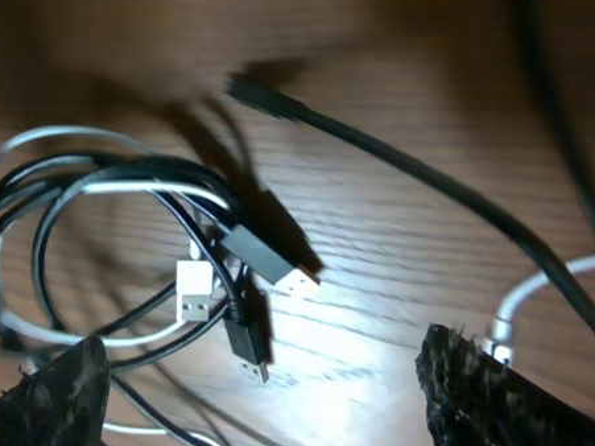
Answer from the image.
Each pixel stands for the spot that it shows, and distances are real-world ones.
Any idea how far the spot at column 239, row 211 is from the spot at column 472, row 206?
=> 80 millimeters
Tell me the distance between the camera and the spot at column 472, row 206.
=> 150 millimeters
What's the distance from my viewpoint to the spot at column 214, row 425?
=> 205 millimeters
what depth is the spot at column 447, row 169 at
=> 147 millimeters
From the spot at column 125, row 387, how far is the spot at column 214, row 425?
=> 49 millimeters
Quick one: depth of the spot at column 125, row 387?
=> 208 millimeters
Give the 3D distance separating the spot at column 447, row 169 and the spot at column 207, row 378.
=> 138 millimeters
